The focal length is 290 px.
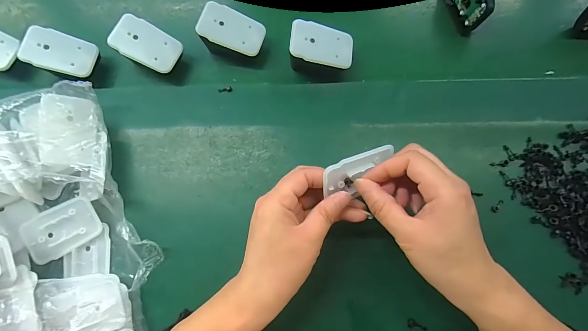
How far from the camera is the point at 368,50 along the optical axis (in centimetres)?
33.4

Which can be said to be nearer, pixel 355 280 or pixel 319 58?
pixel 355 280

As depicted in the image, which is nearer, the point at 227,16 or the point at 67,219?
the point at 67,219

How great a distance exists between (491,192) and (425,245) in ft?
0.45

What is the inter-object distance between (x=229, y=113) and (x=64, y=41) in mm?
192

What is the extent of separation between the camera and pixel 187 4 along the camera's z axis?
362mm

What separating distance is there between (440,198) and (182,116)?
26.2cm

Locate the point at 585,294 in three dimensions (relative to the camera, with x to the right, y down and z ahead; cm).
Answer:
(26.3, 11.7, 26.4)

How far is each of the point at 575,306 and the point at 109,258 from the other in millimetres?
434

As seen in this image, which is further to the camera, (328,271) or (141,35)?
(141,35)

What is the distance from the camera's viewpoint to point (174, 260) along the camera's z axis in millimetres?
283

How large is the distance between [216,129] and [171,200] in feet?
0.28

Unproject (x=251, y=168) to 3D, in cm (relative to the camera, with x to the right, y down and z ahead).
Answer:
(-4.4, 0.4, 30.3)

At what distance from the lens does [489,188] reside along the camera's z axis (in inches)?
11.44

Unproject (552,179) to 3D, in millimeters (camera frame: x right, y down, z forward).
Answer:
(254, 14, 287)

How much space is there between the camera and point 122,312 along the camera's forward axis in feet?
0.83

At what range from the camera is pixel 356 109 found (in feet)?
1.02

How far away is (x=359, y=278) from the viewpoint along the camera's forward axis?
0.27 m

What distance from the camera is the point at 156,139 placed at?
31.0cm

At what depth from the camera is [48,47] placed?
0.31m

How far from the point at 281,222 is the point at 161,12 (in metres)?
0.32
